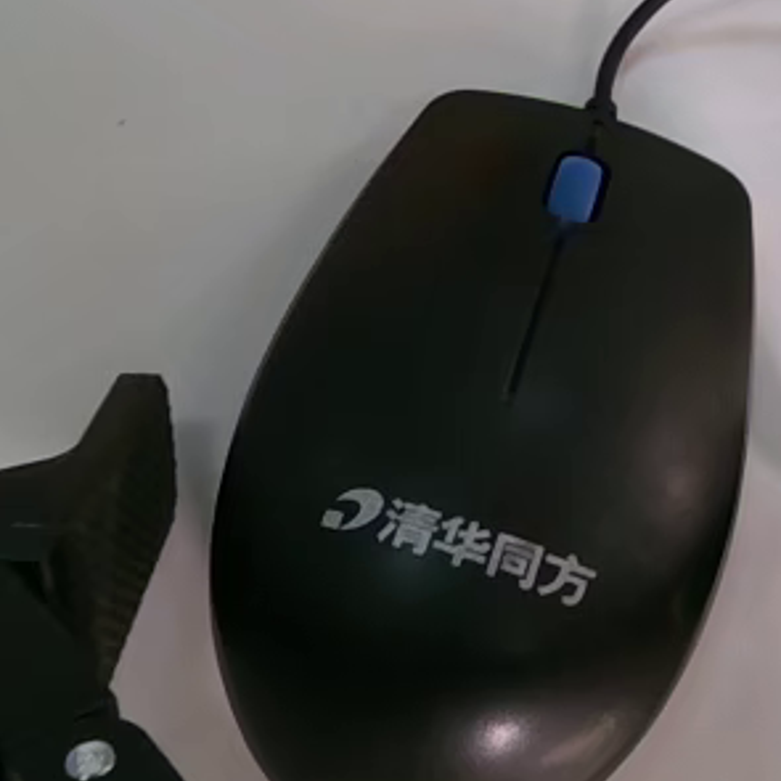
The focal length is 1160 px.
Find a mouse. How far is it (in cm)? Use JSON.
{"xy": [491, 589], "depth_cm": 12.6}
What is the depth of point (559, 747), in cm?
12.6
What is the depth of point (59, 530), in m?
0.113
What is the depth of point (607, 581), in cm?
13.0
